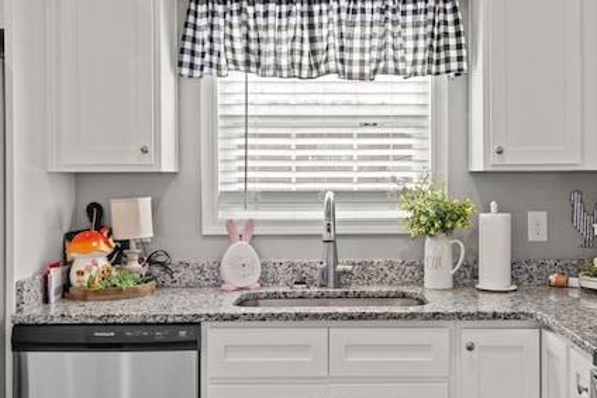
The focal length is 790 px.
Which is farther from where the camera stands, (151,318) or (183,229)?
(183,229)

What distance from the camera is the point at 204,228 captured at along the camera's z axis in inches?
135

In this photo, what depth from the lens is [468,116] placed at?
334 cm

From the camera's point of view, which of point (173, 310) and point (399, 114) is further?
point (399, 114)

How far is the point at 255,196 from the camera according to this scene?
3459 millimetres

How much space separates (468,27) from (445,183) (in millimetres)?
674

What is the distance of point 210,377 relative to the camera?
2.78 metres

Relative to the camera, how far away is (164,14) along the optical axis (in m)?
3.16

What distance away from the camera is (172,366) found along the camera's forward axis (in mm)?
2763

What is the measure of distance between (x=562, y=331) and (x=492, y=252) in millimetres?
710

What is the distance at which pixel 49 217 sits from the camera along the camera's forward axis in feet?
10.3

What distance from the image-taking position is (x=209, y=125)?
342 centimetres

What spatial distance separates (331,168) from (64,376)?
138 centimetres

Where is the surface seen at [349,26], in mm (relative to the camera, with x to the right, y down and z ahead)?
(217, -733, 3312)

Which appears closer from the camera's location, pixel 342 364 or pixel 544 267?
pixel 342 364

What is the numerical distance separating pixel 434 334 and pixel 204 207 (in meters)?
1.19

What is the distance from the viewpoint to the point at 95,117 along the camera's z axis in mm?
3091

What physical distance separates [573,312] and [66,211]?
6.67ft

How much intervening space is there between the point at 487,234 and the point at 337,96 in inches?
35.3

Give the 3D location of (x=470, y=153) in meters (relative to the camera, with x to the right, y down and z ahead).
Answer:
(0.73, -0.19, 3.31)

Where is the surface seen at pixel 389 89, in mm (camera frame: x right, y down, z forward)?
(399, -483, 3435)
